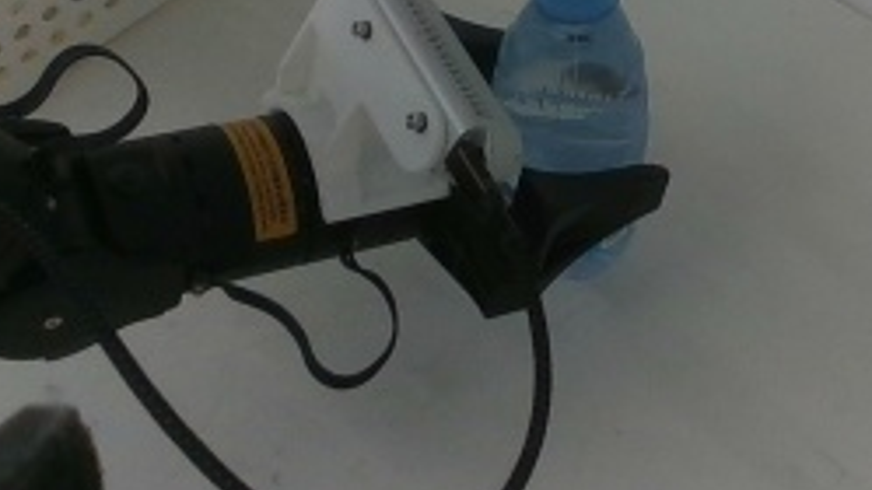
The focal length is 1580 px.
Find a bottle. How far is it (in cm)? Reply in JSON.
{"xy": [569, 57], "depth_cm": 56.9}
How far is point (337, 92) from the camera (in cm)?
53.8
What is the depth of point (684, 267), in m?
0.67
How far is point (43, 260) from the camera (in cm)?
47.9
